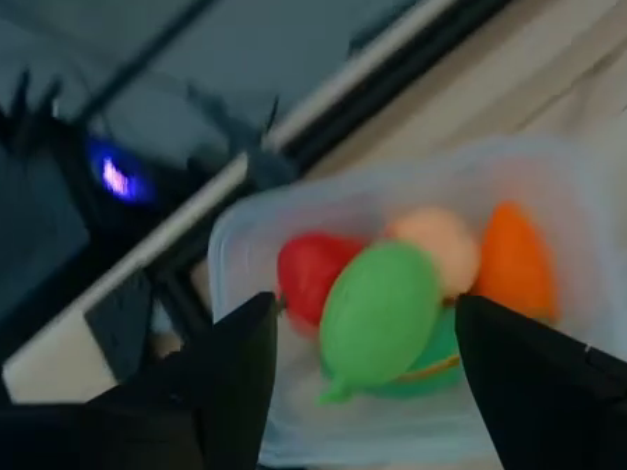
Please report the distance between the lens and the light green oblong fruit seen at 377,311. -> around 0.196 m
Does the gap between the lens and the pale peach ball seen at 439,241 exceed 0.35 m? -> no
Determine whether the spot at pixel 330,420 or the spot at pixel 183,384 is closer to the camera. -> the spot at pixel 183,384
